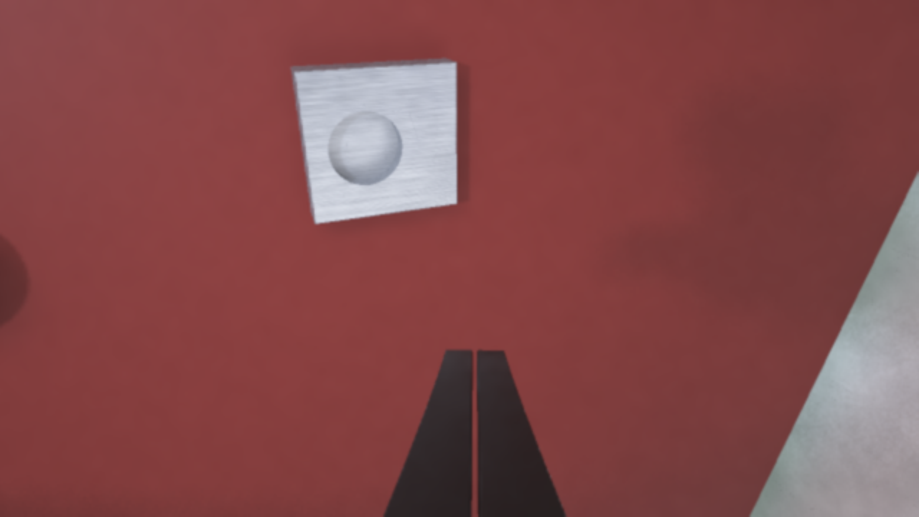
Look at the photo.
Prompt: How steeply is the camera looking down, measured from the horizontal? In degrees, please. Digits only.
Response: 56

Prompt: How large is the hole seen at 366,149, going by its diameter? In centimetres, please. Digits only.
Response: 4

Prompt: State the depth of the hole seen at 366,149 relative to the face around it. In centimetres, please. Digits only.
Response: 1

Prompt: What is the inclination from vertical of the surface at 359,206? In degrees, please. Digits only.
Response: 90

